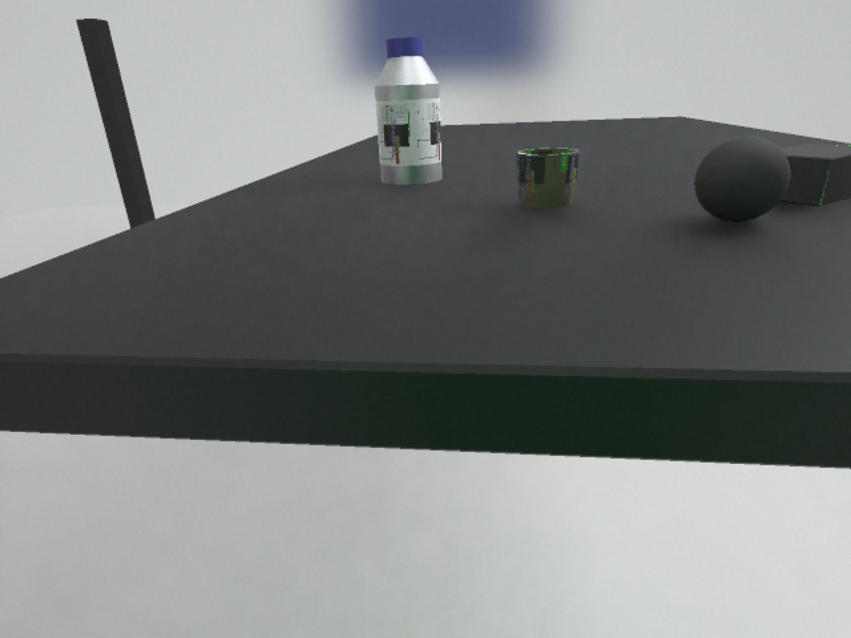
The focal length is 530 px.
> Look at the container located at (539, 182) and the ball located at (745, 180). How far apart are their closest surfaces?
Roughly 69 millimeters
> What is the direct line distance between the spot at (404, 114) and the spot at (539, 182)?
Roughly 149 millimeters
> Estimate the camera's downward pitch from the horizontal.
Roughly 23 deg
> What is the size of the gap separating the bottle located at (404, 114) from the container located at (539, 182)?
Roughly 110 millimeters
